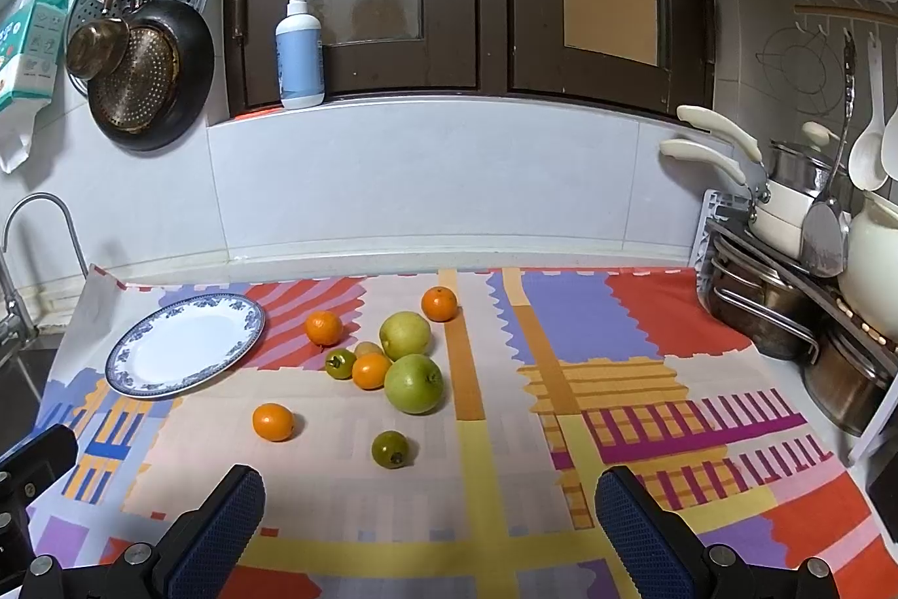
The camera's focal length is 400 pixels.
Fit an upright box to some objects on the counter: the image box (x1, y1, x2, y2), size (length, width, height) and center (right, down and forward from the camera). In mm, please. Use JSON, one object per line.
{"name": "small green fruit", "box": [371, 431, 410, 469], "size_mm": [24, 22, 22], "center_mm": [-43, 112, 275]}
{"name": "green apple", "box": [384, 354, 444, 414], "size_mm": [47, 29, 44], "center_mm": [-29, 75, 322]}

